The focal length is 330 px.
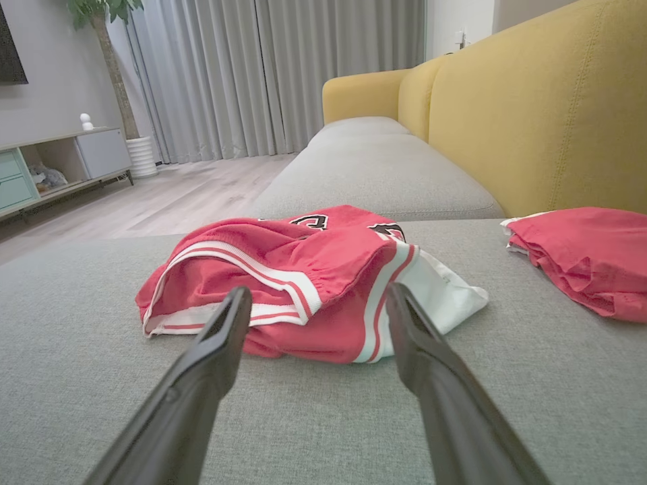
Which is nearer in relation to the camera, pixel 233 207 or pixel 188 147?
pixel 233 207

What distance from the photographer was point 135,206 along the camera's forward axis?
2339mm

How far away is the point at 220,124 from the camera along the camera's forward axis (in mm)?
3868

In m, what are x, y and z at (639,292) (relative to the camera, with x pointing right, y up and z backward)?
(0.242, -0.038, -0.250)

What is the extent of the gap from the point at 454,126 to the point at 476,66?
224 millimetres

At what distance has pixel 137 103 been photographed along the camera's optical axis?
3727mm

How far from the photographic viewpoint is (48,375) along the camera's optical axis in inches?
9.87

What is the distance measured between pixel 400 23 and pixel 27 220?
358.7 cm

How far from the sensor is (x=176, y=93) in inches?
148.87

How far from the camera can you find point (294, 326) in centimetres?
22.1

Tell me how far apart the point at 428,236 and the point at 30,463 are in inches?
16.56

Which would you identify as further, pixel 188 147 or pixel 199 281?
pixel 188 147

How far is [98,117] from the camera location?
3.100 m

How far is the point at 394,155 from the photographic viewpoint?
106.3cm

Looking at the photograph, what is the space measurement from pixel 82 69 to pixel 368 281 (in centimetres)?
383.1

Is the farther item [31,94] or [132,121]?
[132,121]

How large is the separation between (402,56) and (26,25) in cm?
319.0

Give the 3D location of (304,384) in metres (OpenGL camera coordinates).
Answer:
(-0.013, -0.098, -0.221)

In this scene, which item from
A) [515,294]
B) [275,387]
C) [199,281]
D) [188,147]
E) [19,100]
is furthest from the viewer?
[188,147]

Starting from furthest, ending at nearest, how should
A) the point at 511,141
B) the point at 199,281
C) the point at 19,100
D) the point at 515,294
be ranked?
the point at 19,100 > the point at 511,141 > the point at 515,294 > the point at 199,281

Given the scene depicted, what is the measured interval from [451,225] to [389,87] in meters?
2.565

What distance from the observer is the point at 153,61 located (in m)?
3.674

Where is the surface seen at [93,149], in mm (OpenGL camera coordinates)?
(-1800, 731, -2586)
